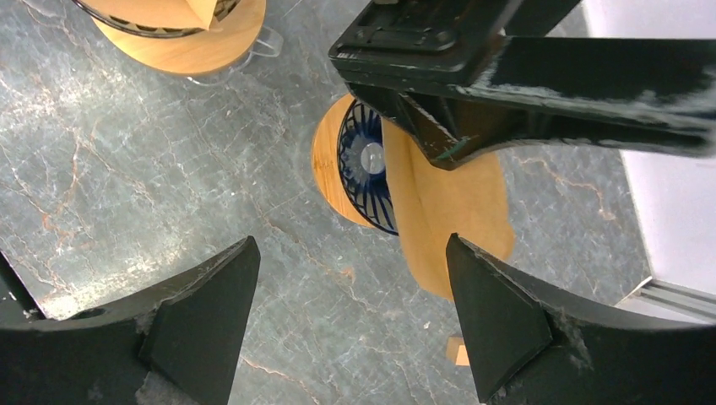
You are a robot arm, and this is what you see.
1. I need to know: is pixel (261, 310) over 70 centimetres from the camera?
No.
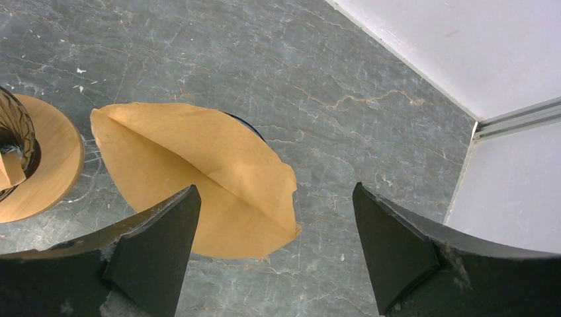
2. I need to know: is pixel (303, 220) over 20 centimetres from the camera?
Yes.
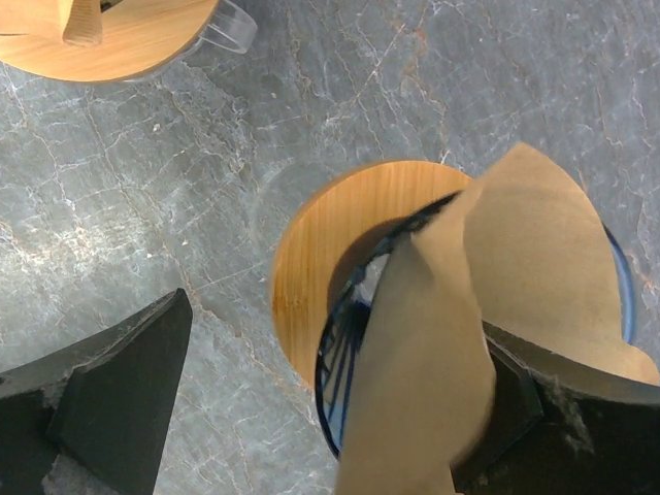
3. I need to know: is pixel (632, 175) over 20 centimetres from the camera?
Yes.
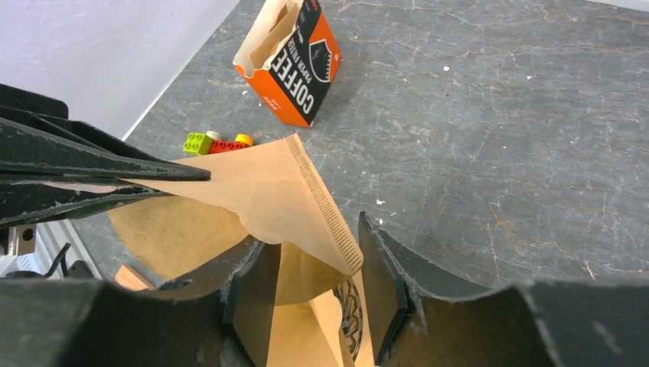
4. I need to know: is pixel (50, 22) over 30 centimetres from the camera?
Yes.
